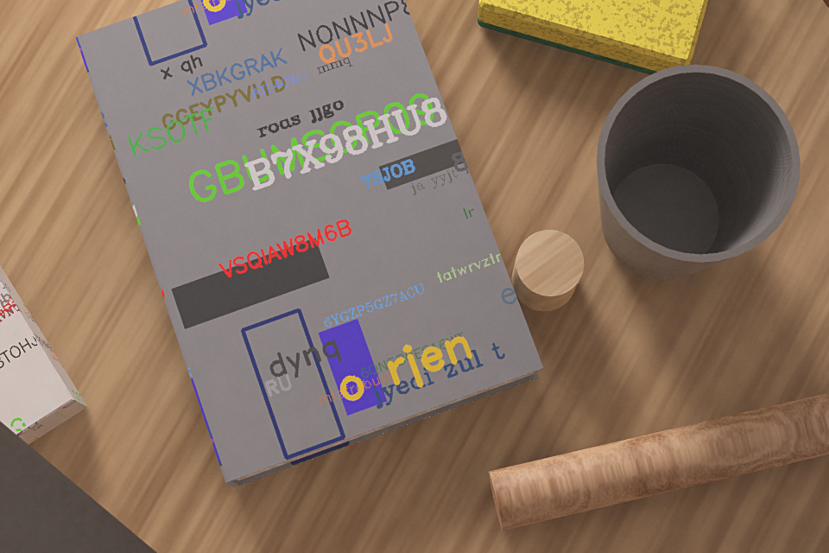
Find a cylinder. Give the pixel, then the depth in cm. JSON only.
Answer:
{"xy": [547, 270], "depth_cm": 68.1}

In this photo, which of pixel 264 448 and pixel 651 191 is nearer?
pixel 264 448

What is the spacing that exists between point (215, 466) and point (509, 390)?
0.426 feet

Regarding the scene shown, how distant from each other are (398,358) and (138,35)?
0.178m

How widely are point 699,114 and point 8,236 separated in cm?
30.2

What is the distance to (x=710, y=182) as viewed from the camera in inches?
28.26

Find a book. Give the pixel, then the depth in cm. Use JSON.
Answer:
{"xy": [306, 221], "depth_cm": 69.3}

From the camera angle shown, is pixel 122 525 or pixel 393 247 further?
pixel 393 247

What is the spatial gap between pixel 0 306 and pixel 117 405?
66mm

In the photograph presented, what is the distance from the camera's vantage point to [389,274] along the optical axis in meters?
0.689

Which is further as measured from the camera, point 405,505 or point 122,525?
point 405,505

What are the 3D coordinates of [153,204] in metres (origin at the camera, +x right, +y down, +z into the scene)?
(-0.110, -0.030, 0.695)

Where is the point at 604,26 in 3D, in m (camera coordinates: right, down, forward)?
(0.082, -0.107, 0.712)

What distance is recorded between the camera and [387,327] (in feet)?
2.246

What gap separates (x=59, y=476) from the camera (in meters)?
0.541

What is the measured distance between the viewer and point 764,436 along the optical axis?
0.681 metres

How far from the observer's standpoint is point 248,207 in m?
0.694

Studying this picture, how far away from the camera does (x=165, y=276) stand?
68.9 centimetres

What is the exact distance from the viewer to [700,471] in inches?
26.81
